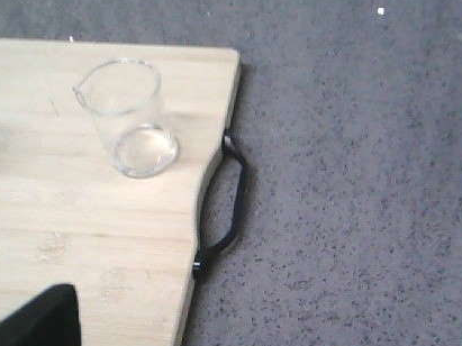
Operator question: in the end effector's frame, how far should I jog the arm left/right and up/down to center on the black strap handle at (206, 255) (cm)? left by 4.4 cm, then down by 8.8 cm
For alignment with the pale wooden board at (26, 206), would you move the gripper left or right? left
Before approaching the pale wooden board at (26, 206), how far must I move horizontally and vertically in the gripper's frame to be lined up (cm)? left by 15.7 cm, then down by 6.9 cm
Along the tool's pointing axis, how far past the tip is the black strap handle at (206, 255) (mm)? approx. 185 mm
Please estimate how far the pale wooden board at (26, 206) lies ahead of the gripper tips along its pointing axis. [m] approx. 0.217 m
